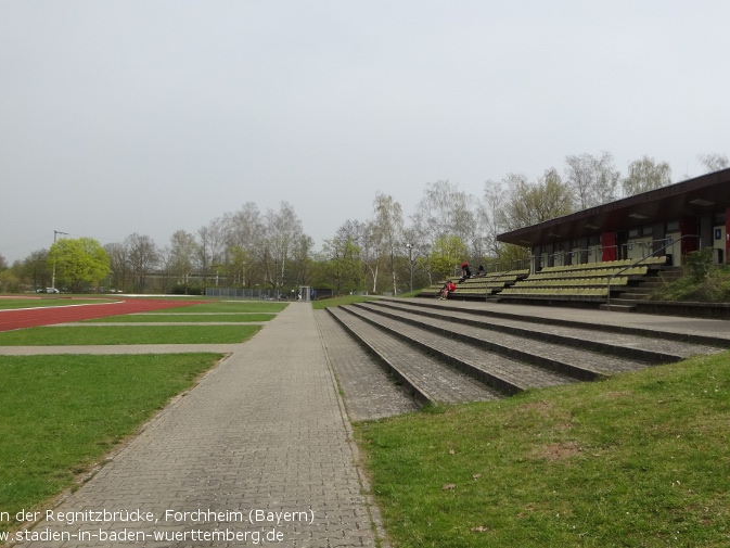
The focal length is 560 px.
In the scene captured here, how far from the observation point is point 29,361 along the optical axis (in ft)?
43.3

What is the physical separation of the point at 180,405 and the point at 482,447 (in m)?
5.37

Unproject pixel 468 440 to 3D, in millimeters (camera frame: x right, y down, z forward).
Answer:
(1064, 1704, 5706)

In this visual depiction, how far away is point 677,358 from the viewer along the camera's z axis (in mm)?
6941

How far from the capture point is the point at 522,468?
15.0ft

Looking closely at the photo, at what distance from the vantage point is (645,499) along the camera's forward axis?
3.51m

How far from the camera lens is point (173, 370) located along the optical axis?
12.3 m

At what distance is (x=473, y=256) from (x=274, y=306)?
23.5m

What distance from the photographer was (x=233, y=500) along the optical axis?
4.70 meters

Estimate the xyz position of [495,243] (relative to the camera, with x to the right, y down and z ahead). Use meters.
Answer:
(14.40, -3.34, 60.97)

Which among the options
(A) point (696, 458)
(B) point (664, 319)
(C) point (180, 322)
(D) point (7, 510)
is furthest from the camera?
(C) point (180, 322)

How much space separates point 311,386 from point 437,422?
14.0ft

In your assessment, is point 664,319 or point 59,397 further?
point 664,319

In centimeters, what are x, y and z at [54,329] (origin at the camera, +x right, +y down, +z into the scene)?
(-1196, 215, 2288)

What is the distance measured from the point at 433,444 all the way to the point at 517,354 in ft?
14.1

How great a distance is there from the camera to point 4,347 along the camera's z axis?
16474 millimetres

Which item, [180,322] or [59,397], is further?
[180,322]

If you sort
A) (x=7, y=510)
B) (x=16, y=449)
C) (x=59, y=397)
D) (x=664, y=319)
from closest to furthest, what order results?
(x=7, y=510) < (x=16, y=449) < (x=59, y=397) < (x=664, y=319)

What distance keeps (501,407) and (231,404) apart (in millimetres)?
4451

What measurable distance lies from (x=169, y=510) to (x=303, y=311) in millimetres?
38618

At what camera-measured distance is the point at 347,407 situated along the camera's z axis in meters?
8.68

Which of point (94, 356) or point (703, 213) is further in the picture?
point (703, 213)

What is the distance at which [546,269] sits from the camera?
106 ft
